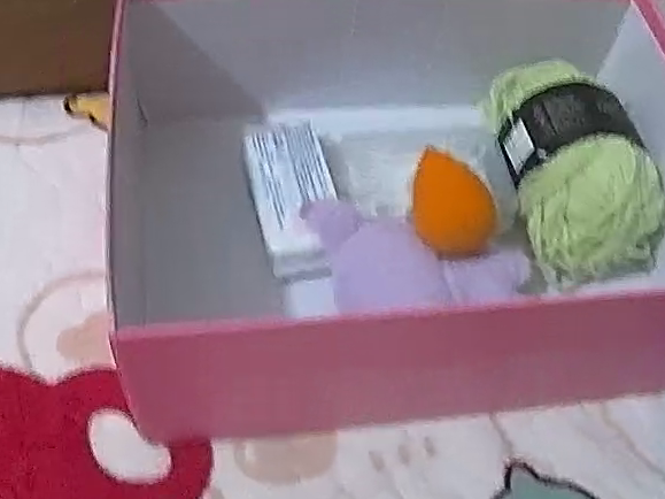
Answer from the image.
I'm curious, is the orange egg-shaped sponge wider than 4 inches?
no
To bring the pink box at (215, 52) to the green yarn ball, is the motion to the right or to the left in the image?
right
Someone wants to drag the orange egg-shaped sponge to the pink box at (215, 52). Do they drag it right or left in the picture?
left
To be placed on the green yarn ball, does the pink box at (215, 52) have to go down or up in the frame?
down
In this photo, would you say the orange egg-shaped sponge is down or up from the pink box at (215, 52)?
down
